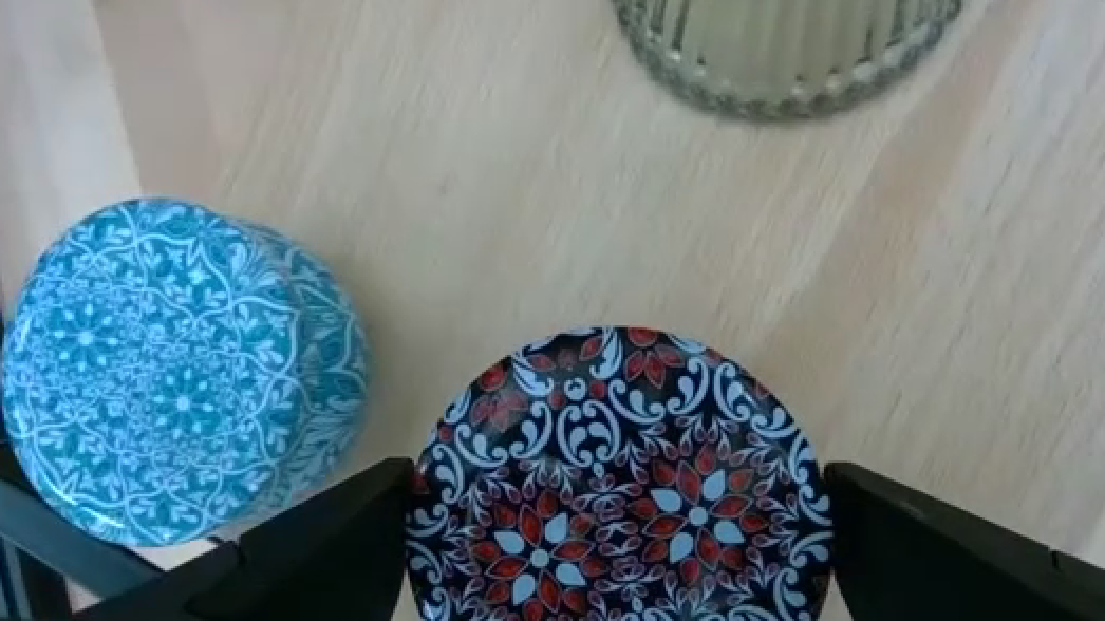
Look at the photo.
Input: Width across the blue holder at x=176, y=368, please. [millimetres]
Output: 67mm
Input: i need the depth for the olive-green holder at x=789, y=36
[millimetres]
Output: 132mm
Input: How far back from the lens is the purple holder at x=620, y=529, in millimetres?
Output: 96mm
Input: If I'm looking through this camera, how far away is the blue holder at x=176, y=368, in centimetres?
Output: 11.9cm
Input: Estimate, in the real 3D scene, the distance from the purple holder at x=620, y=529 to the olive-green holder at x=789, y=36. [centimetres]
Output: 10.1cm
